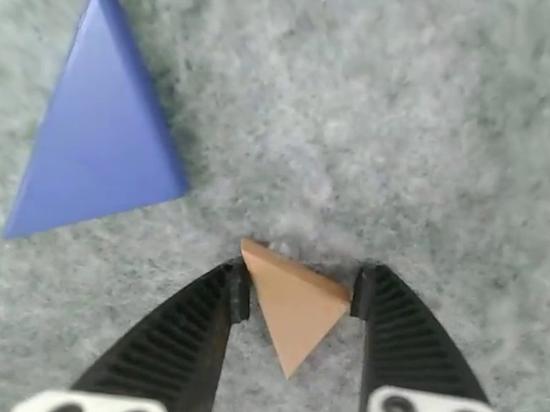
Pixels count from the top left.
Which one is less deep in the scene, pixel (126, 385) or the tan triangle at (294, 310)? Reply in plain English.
When pixel (126, 385) and the tan triangle at (294, 310) are compared by distance to the camera, the closer is pixel (126, 385).
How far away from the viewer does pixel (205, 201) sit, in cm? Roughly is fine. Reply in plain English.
Pixel (205, 201) is at a depth of 11 centimeters.
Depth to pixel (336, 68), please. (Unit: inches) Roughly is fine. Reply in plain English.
The depth of pixel (336, 68) is 4 inches.
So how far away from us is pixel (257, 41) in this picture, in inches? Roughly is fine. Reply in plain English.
The estimated depth of pixel (257, 41) from the camera is 4 inches.
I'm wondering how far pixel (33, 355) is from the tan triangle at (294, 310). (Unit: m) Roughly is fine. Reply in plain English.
The distance from the tan triangle at (294, 310) to pixel (33, 355) is 0.09 meters.
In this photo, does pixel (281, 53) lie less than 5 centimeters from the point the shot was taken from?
no
